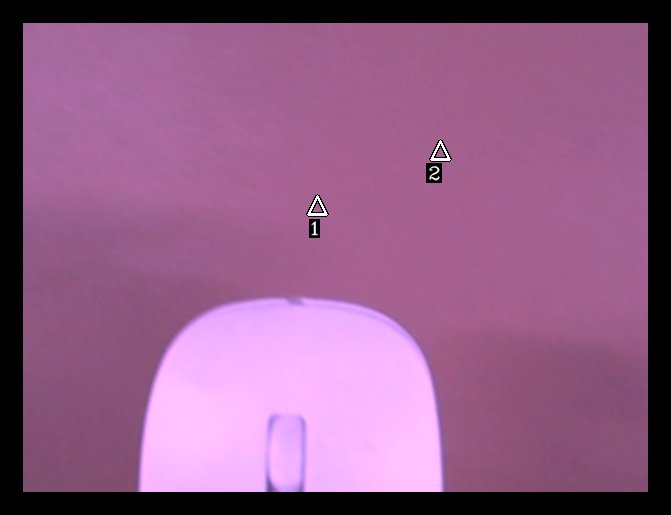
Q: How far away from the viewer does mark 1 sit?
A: 260 mm
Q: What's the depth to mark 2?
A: 252 mm
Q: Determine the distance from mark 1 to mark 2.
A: 47 mm
